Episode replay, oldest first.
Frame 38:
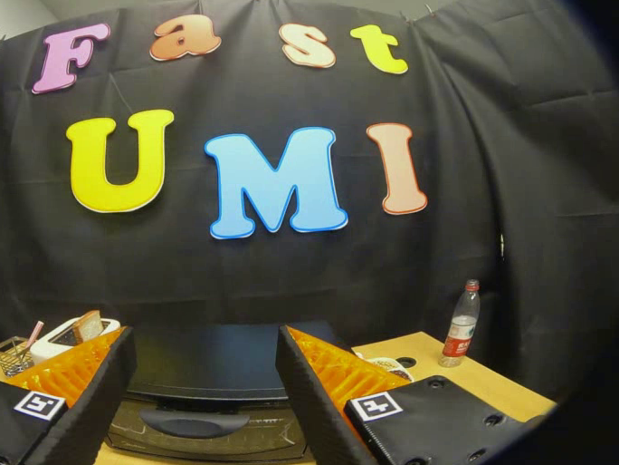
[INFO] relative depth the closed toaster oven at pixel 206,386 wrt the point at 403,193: -58.1 centimeters
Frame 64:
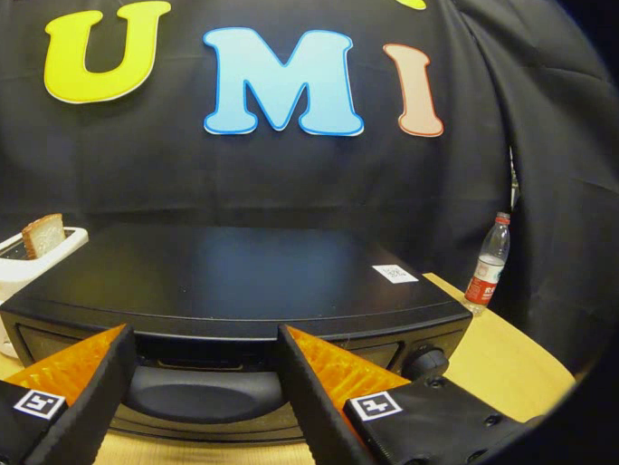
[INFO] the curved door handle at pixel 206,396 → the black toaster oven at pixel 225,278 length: 11.0 centimeters
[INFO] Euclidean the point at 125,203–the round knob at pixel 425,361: 59.0 centimeters
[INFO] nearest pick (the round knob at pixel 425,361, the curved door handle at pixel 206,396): the curved door handle
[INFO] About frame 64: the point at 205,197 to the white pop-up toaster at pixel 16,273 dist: 41.6 centimeters
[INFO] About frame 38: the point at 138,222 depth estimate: 64.5 centimeters
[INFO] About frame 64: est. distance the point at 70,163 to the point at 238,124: 37.1 centimeters
